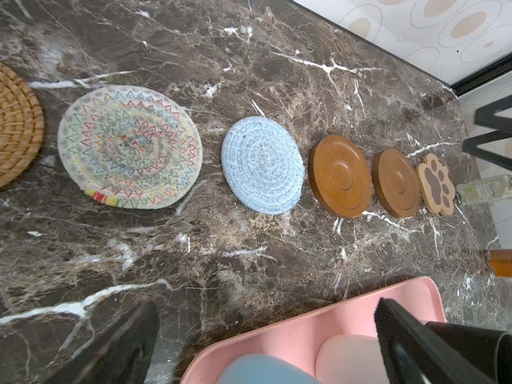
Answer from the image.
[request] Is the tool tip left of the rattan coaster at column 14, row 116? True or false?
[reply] False
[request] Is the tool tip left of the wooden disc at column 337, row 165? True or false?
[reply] True
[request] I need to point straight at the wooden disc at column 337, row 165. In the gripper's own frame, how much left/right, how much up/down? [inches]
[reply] 3.9 inches right and 0.9 inches down
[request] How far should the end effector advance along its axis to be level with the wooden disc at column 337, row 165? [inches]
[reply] ~8.7 inches
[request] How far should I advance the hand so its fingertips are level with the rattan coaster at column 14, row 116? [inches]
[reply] ~4.0 inches
